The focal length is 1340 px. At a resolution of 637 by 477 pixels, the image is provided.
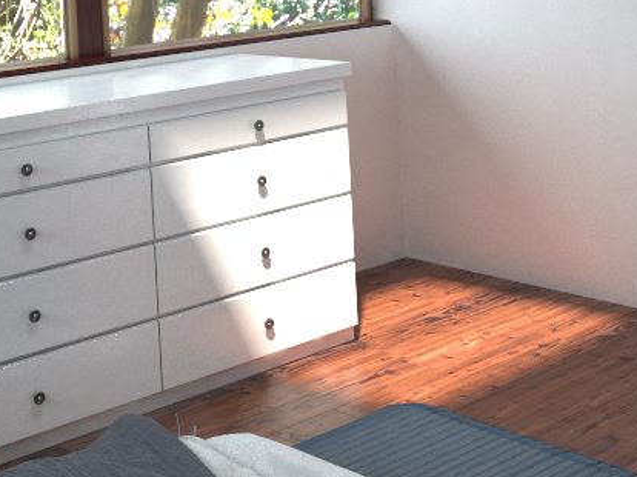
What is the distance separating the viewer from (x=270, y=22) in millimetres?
4888

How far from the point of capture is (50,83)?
406cm

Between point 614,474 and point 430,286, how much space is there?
92.0 inches

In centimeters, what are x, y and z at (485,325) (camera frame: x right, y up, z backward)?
(54, -27, -450)

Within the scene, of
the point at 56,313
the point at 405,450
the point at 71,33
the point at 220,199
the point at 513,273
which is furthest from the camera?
the point at 513,273

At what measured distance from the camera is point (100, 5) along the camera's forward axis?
14.4 ft

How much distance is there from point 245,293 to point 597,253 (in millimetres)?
1304

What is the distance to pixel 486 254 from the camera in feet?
16.5

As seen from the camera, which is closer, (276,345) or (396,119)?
(276,345)

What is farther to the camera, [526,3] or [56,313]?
[526,3]

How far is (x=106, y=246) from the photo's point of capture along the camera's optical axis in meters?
3.70

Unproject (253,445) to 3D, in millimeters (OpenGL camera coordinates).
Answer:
(-117, -360, -2564)

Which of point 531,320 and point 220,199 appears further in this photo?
point 531,320

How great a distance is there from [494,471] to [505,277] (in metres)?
2.36

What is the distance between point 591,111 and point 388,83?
92cm

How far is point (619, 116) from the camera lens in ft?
14.6

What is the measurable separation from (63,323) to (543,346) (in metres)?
1.49

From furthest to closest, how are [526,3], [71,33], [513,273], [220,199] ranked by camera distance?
[513,273] > [526,3] > [71,33] > [220,199]

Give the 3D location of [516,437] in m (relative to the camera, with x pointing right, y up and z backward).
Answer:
(0.39, -0.38, -2.84)

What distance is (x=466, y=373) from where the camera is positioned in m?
4.09

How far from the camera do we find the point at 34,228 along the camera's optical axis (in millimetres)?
3544

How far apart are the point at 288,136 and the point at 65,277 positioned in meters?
0.84

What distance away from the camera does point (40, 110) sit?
3526 millimetres
